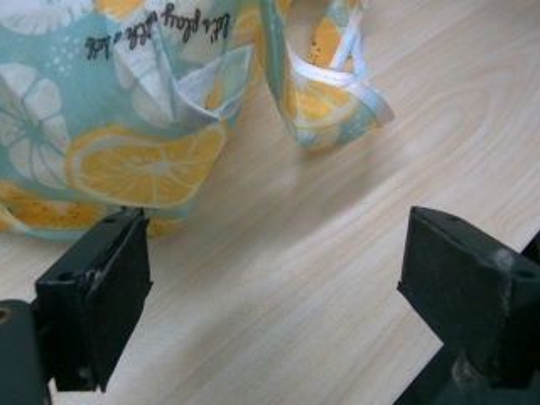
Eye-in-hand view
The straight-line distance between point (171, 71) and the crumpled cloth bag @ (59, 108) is four centimetres.
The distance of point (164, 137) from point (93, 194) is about four centimetres.
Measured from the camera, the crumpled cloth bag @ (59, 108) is ten centimetres away.
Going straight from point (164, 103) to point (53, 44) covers four centimetres.
